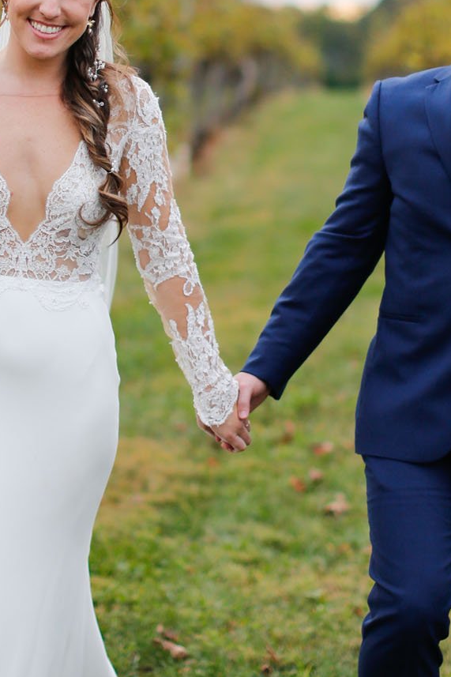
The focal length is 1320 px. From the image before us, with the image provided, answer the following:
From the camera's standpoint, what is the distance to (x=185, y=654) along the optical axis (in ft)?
15.5

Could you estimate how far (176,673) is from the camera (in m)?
4.59

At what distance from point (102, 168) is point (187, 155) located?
18.1 metres

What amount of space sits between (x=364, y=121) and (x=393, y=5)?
58.8 metres

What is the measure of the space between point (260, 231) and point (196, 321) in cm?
1117

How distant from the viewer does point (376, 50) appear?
44.0 meters

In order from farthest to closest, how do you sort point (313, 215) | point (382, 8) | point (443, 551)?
1. point (382, 8)
2. point (313, 215)
3. point (443, 551)

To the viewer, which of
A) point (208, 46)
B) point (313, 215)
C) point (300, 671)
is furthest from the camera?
point (208, 46)

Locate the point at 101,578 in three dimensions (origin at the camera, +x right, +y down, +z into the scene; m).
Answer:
(-0.48, 0.92, 5.27)

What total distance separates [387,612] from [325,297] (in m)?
0.78

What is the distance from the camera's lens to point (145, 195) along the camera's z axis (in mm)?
3499

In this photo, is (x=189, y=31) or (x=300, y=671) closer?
(x=300, y=671)

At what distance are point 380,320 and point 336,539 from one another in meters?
2.81

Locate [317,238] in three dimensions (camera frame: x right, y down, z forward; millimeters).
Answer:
(234, -255, 3368)

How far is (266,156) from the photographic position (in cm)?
2630

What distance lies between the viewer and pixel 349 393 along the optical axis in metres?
8.46

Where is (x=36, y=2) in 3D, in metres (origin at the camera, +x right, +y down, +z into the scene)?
(-0.48, -0.85, 3.27)

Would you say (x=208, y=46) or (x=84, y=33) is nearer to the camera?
(x=84, y=33)

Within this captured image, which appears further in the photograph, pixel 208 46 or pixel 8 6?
pixel 208 46

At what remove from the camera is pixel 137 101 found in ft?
11.3

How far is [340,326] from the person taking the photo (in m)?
10.4

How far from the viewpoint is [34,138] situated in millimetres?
3326

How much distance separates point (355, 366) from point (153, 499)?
306cm
